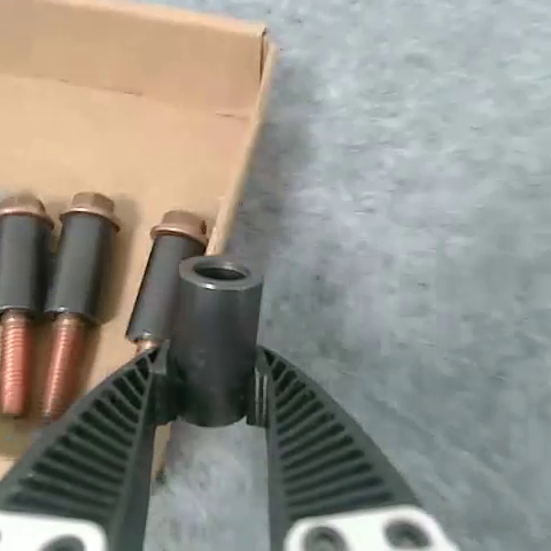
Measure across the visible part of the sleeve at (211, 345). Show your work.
True span ≈ 4.0 cm
Edges: (204, 426), (220, 256)
Apparent span = sqrt((220 - 204)^2 + (426 - 256)^2) = 171 px
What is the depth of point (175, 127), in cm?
23.8
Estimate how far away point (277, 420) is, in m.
0.102
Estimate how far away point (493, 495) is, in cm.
16.2
